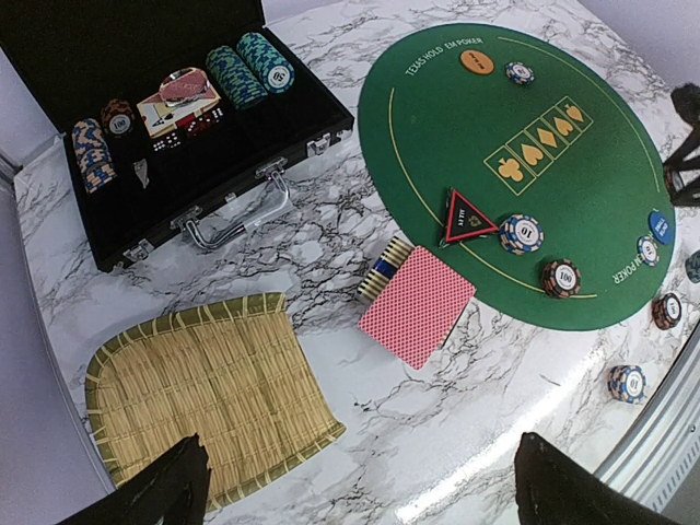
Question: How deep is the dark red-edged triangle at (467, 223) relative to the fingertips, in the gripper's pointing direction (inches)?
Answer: roughly 10.9 in

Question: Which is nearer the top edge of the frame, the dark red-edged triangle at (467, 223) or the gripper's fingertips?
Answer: the dark red-edged triangle at (467, 223)

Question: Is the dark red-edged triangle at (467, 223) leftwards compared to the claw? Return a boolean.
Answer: false

